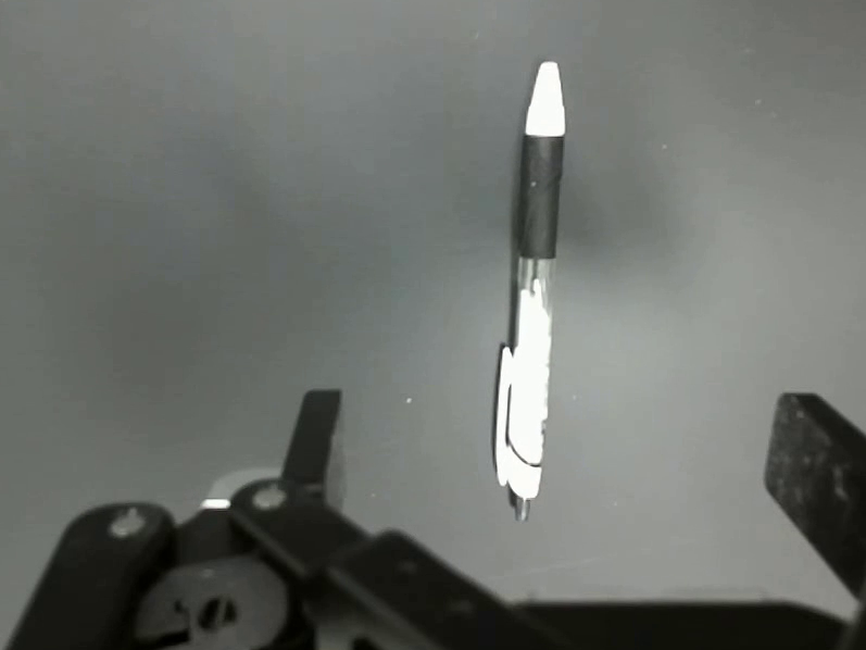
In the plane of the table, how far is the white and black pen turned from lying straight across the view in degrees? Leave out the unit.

87

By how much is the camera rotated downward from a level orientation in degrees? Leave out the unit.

75

